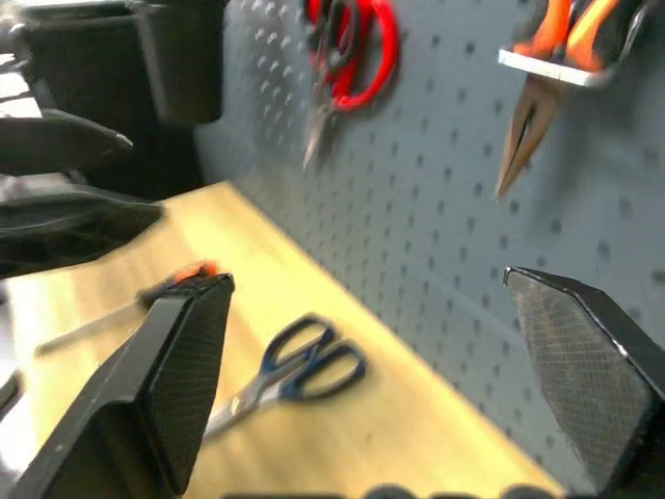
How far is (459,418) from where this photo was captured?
1.054 feet

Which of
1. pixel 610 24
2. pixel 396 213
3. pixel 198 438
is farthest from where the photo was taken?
pixel 396 213

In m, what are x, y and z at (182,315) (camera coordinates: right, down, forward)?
(-0.028, 0.012, 0.078)

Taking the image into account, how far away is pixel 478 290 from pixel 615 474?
21.6cm

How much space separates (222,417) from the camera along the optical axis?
0.322 m

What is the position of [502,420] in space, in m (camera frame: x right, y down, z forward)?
(0.130, 0.127, 0.306)

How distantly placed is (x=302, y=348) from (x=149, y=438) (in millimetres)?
315

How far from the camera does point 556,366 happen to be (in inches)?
3.31

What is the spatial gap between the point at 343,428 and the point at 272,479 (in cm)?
6.3

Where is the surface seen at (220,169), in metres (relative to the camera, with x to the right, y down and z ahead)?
(-0.163, -0.123, 0.628)

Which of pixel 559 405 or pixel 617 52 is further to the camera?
pixel 617 52

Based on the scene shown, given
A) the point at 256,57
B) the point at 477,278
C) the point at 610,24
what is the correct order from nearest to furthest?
1. the point at 610,24
2. the point at 477,278
3. the point at 256,57

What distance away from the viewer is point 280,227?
1.697 ft

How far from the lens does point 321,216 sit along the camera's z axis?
41.6 centimetres

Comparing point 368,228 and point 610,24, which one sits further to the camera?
point 368,228

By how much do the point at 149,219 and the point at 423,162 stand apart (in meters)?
0.182

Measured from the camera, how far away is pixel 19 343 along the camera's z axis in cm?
39.3

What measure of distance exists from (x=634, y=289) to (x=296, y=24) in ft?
0.953

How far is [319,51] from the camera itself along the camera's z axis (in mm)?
284

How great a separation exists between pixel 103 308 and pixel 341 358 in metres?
0.253

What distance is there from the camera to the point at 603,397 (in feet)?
0.230

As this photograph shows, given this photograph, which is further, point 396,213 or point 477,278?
point 396,213

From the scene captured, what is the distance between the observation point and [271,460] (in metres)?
0.300
